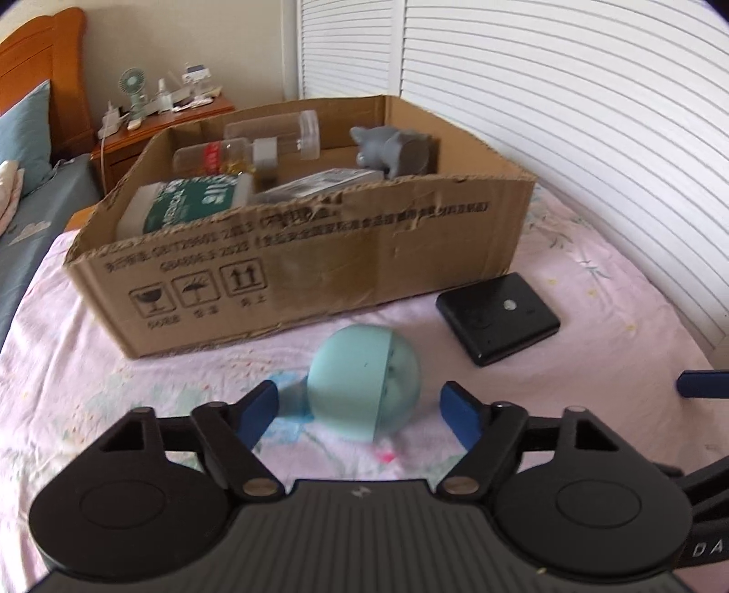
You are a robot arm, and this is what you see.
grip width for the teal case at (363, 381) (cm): 4.9
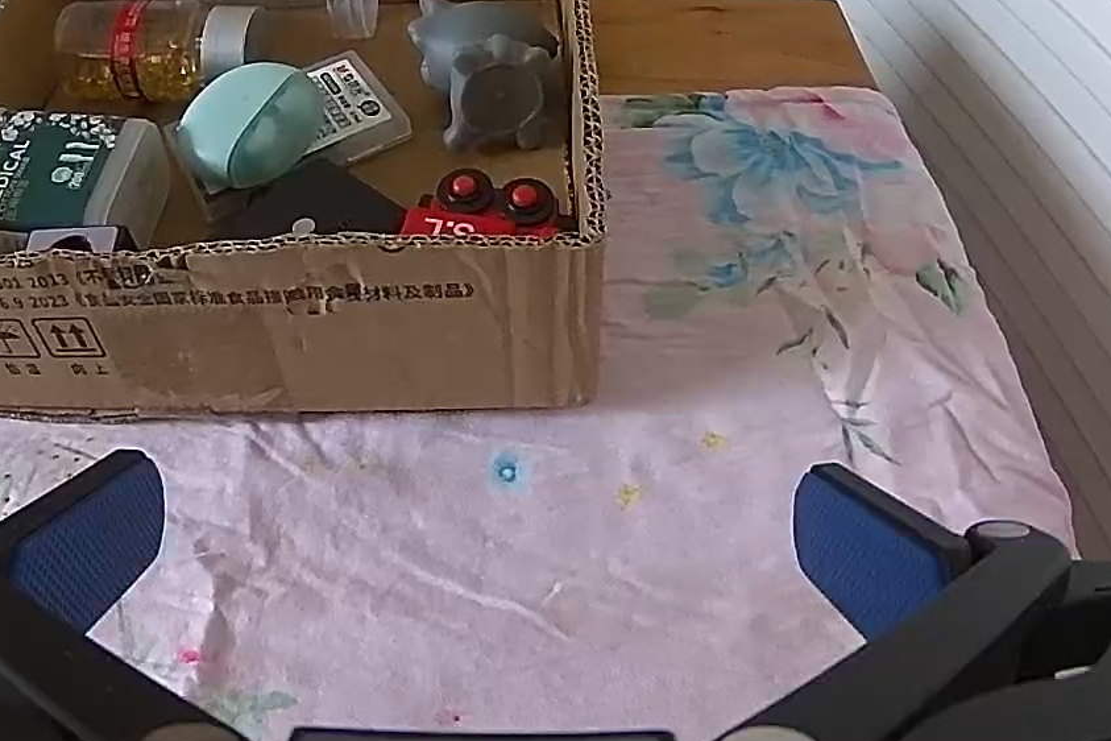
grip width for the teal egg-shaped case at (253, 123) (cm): 5.7
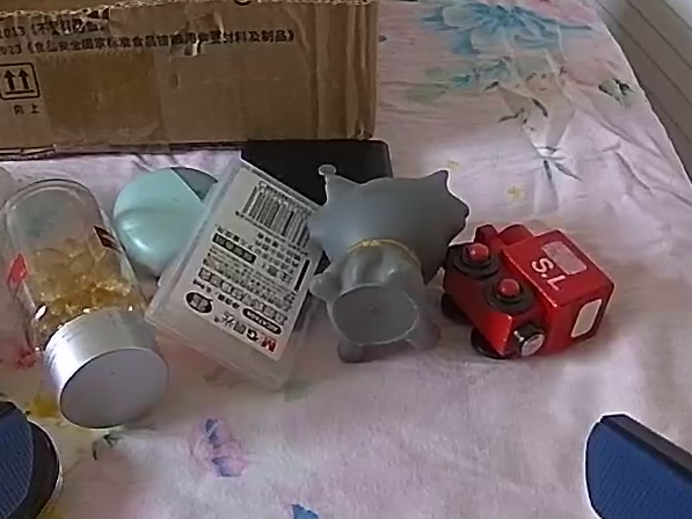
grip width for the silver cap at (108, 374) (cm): 3.7
